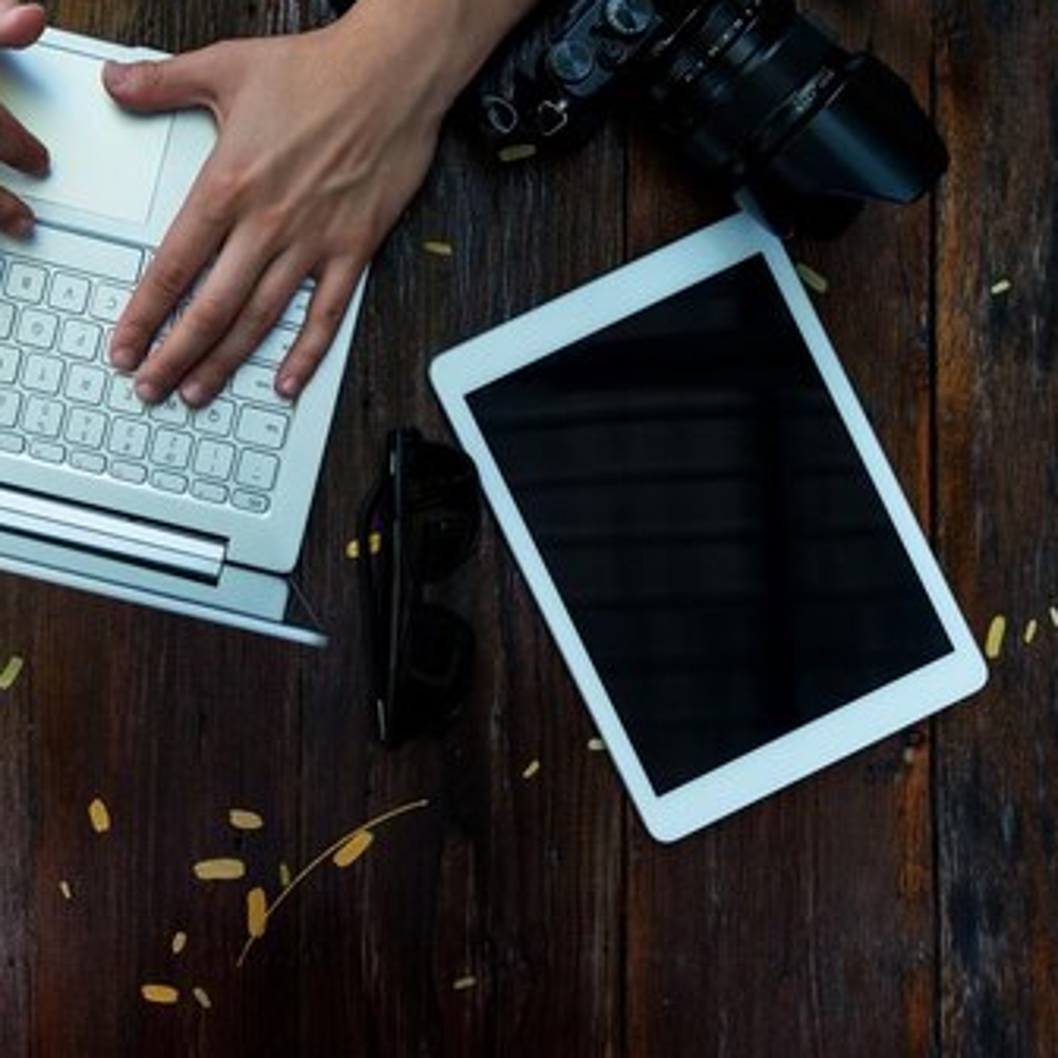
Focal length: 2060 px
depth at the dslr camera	857 mm.
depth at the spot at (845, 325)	922 mm.
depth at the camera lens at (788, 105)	846 mm.
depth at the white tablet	914 mm.
